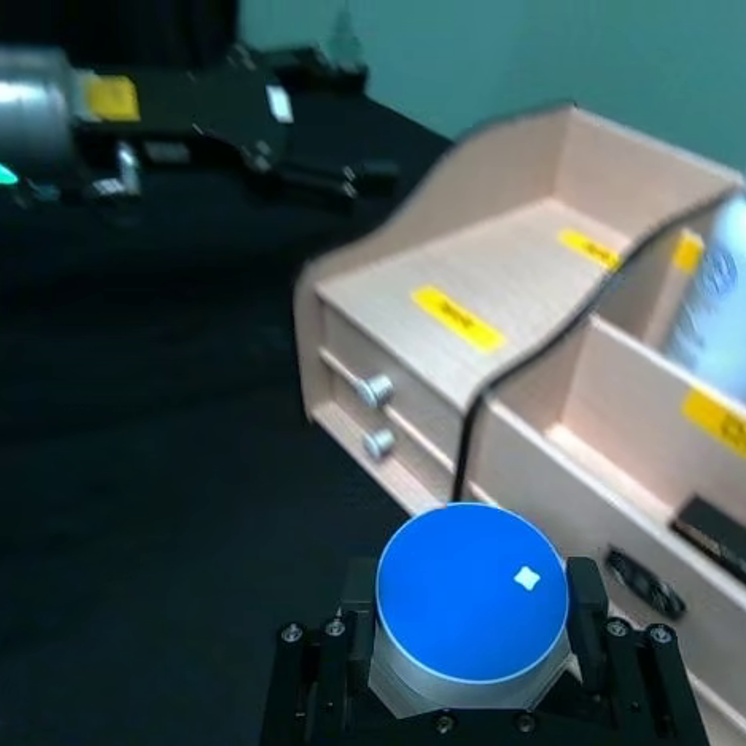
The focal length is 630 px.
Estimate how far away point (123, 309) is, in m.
0.400
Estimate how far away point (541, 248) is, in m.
0.338
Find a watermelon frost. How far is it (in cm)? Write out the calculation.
Position in the image: (471, 602)
Opposite edges: (375, 612), (568, 603)
Apparent size = √((568 - 375)² + (612 - 603)²) = 193 px
Physical size ≈ 4.6 cm
Distance from the camera = focal length × physical size / apparent size = 630 × 4.6 / 193 = 15.0 cm
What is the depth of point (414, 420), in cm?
28.0
